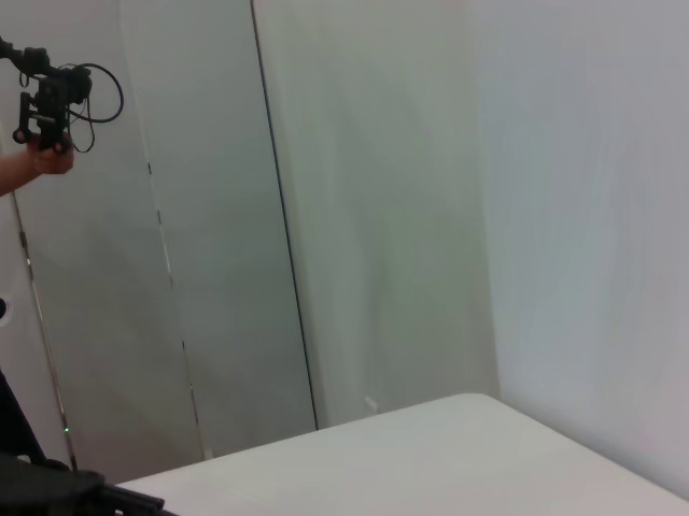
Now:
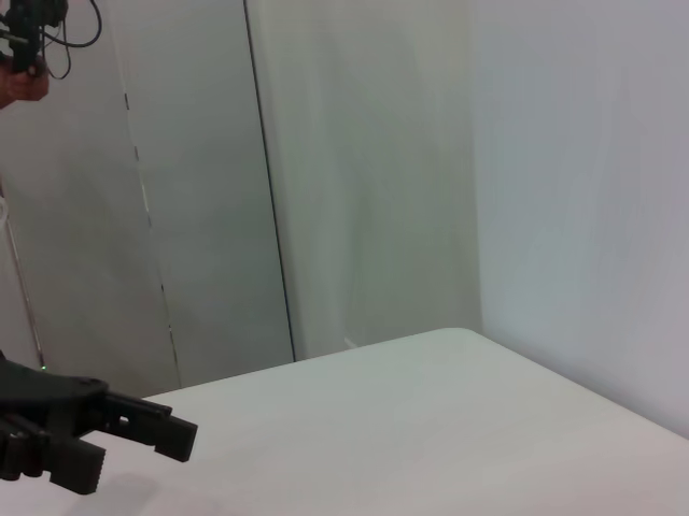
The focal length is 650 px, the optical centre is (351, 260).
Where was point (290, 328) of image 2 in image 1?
[309, 385]
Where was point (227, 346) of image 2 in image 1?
[247, 405]
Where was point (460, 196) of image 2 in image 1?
[472, 258]
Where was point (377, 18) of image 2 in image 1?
[387, 88]
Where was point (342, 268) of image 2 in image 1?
[360, 326]
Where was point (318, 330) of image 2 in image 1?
[337, 388]
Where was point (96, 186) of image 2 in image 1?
[119, 249]
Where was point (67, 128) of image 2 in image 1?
[92, 194]
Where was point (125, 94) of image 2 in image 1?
[148, 163]
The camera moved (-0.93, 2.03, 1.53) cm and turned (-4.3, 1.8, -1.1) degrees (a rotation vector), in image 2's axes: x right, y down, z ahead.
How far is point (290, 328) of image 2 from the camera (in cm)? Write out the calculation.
In image 1: (309, 385)
Lens distortion: small
Without the rotation = (309, 385) rotated by (4.3, -1.8, 1.1) degrees = (287, 334)
Disparity in y = 334 - 328 = 6 px, too small to triangulate
Depth ≈ 200.8 cm
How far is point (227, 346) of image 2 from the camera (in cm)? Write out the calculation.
In image 1: (247, 405)
Lens distortion: small
Without the rotation = (247, 405) rotated by (4.3, -1.8, 1.1) degrees = (225, 353)
Disparity in y = 353 - 346 = 7 px, too small to triangulate
Depth ≈ 199.4 cm
